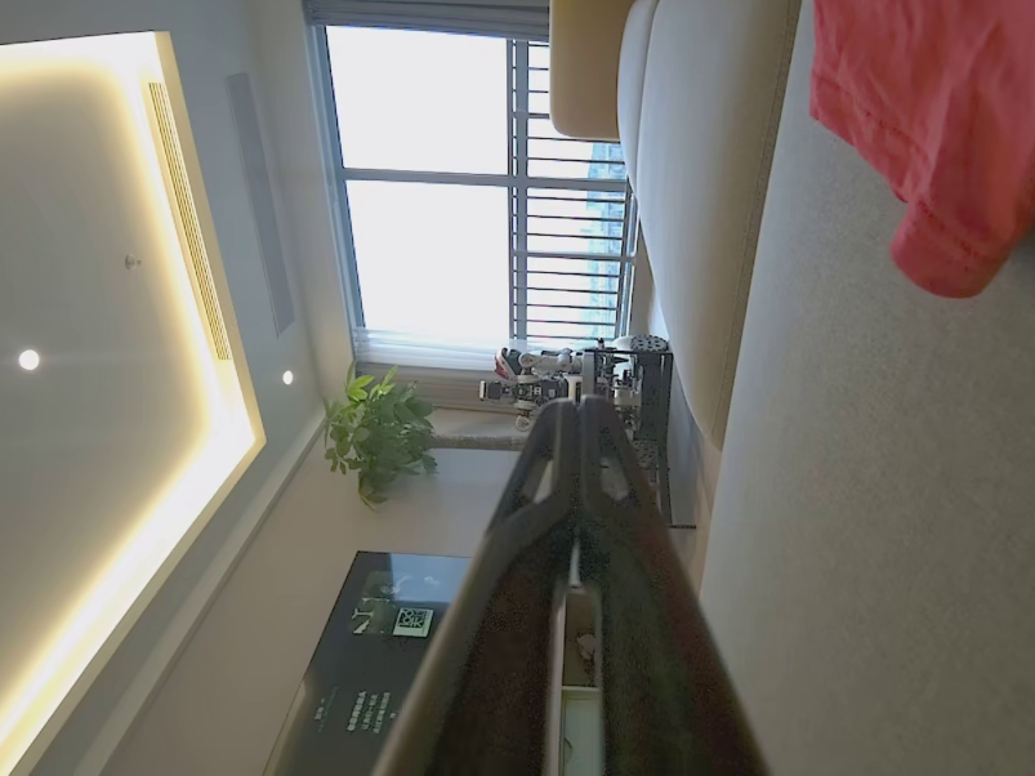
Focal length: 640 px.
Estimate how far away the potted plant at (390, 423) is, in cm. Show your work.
Actual span ≈ 65.5 cm
Opposite edges: (341, 472), (419, 397)
Span in pixels = sqrt((419 - 341)^2 + (472 - 397)^2) = 108 px
Depth = focal length * actual span / span in pixels = 640 * 65.5 / 108 = 388.1 cm
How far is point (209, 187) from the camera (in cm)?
323.2
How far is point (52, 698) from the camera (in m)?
2.38
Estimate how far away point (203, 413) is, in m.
3.45
